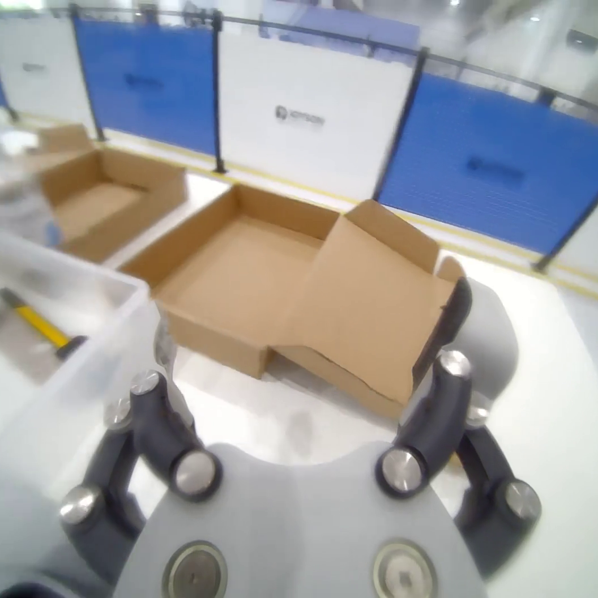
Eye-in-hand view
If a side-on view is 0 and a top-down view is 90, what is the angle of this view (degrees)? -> 47
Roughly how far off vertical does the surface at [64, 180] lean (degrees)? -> 10
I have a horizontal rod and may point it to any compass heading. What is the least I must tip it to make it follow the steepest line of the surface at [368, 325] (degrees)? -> 18
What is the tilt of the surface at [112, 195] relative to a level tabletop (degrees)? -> 1
